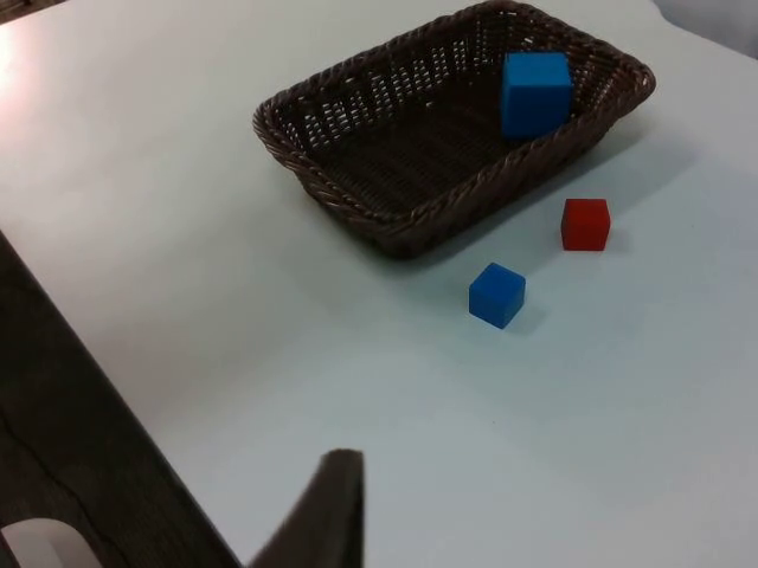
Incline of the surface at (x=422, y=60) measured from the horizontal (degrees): 73
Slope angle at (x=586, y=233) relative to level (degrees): 86
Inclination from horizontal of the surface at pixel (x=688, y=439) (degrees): 0
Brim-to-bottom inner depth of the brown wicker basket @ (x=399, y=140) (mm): 58
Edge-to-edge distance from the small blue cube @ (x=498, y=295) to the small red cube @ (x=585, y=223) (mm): 69
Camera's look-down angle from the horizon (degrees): 47
